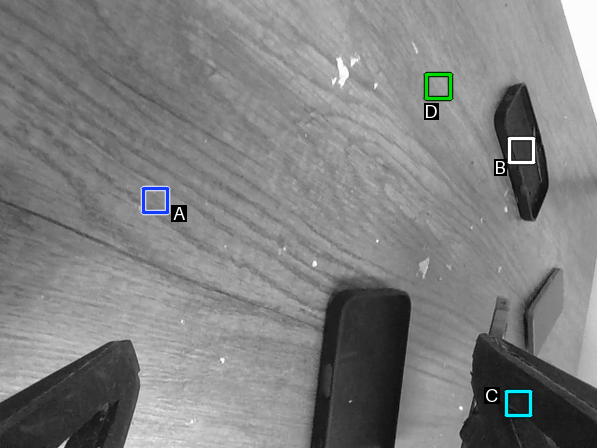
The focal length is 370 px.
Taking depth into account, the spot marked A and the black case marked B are 41.0 cm apart.
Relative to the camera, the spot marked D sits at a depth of 29.4 cm.
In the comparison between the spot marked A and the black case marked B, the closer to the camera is the spot marked A.
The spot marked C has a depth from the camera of 7.4 cm.
